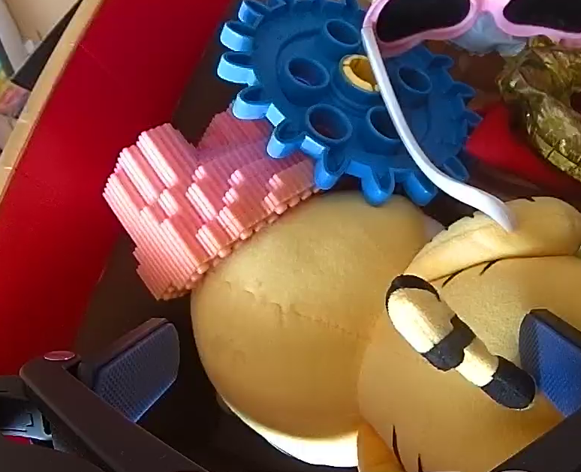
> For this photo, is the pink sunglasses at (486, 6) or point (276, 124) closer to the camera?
point (276, 124)
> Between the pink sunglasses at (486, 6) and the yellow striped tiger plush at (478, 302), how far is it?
0.150 meters
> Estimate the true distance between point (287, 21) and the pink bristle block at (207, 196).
0.096 meters
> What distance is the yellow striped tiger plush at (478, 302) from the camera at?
0.153 meters
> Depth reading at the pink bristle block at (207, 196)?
0.191 meters
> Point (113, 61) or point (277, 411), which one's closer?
point (277, 411)
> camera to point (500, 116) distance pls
0.225 meters
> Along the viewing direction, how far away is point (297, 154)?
0.204 meters
